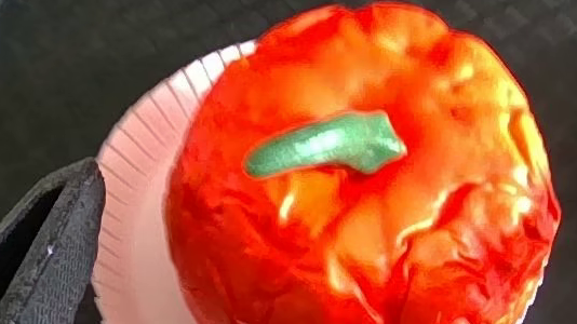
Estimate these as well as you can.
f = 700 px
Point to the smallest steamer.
This photo doesn't show any smallest steamer.

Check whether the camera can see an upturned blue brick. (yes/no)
no

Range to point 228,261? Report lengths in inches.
4.7 inches or so.

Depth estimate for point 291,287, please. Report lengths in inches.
The camera is 4.4 inches from point 291,287.

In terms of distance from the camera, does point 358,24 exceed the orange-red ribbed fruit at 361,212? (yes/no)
yes

